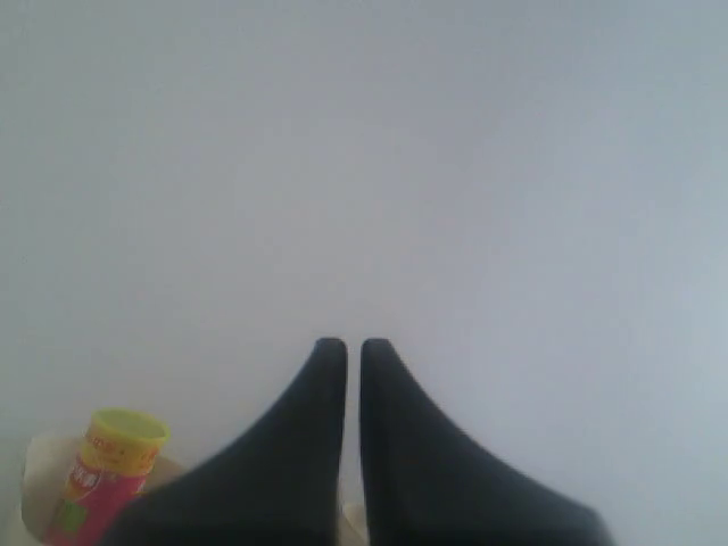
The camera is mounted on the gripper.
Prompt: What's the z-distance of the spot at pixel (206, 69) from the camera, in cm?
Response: 58.2

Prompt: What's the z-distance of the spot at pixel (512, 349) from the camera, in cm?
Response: 78.0

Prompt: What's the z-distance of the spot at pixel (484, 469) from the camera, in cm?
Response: 7.4

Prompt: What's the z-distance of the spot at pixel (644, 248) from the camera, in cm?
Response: 77.1

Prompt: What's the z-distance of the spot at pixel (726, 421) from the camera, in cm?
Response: 87.6

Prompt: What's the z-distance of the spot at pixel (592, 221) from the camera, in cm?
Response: 74.8

